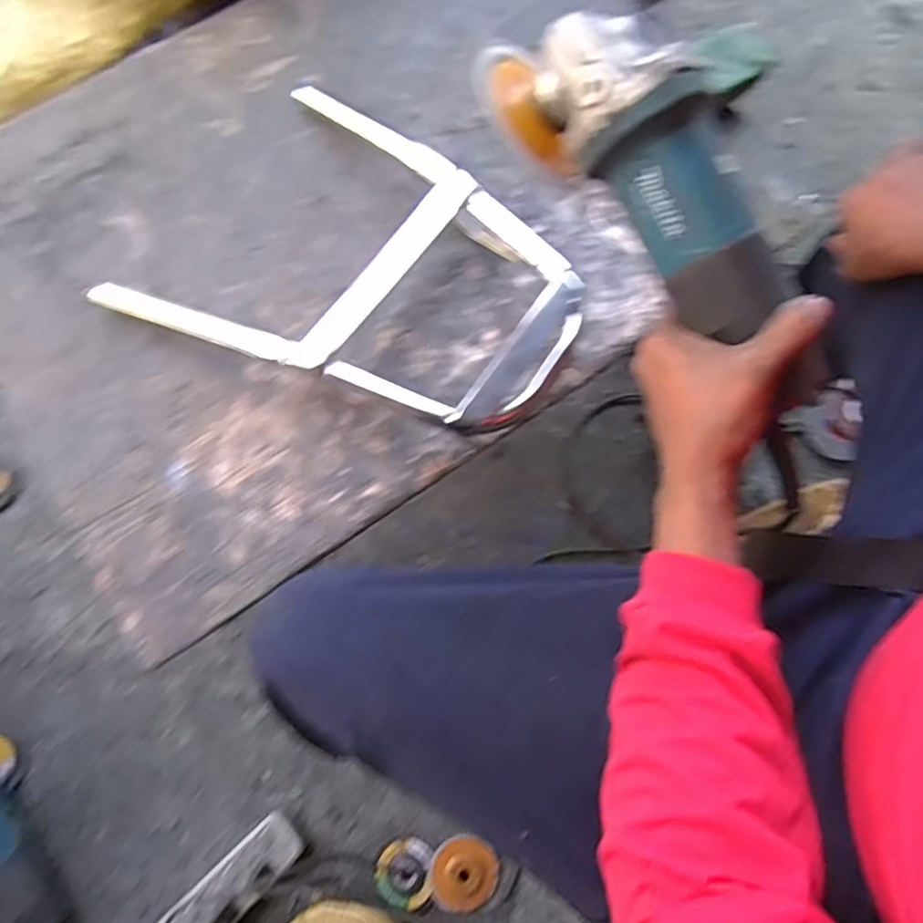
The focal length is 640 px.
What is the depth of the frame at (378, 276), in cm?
57.0
